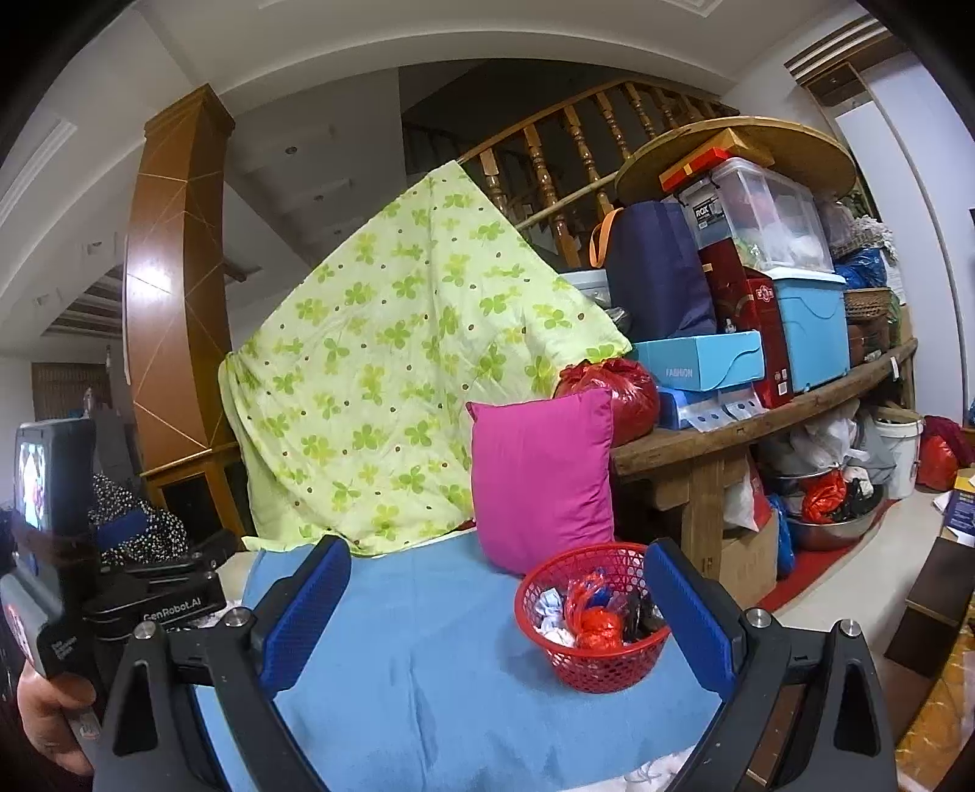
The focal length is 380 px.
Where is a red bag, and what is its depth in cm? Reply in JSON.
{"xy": [631, 383], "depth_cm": 68.3}
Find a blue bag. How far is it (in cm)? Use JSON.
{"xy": [655, 273], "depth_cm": 74.8}
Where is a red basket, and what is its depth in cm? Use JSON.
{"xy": [584, 669], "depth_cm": 38.5}
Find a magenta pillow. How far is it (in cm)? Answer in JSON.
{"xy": [540, 474], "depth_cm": 65.0}
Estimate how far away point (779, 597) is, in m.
0.848
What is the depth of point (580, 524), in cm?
60.4
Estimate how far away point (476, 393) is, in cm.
108.7
